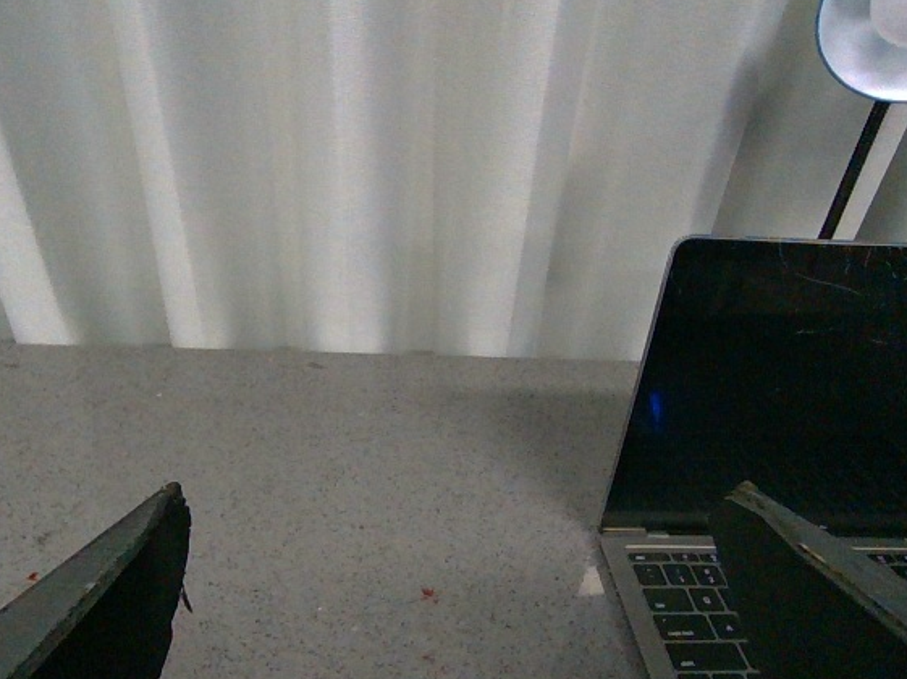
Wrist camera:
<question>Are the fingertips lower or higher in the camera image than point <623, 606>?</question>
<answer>Higher.</answer>
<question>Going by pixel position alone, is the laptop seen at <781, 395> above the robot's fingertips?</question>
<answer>Yes.</answer>
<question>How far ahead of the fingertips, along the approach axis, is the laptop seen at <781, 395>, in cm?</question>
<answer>About 24.3 centimeters.</answer>
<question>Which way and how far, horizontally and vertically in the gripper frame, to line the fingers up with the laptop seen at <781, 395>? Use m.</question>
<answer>Right 0.221 meters, then down 0.132 meters.</answer>
